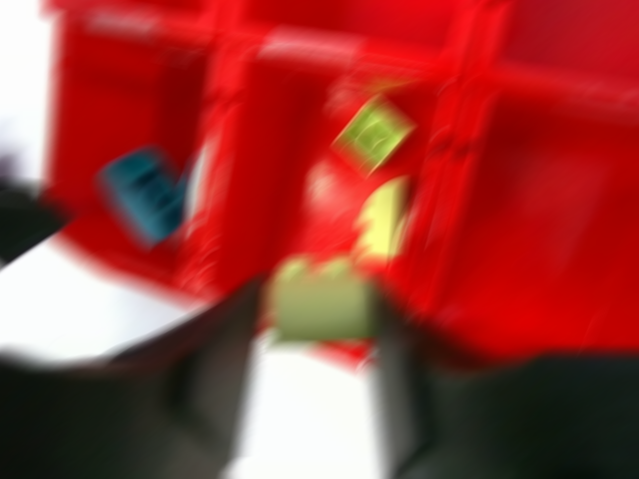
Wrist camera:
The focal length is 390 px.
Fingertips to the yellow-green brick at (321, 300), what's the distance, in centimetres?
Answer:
roughly 2.0 centimeters
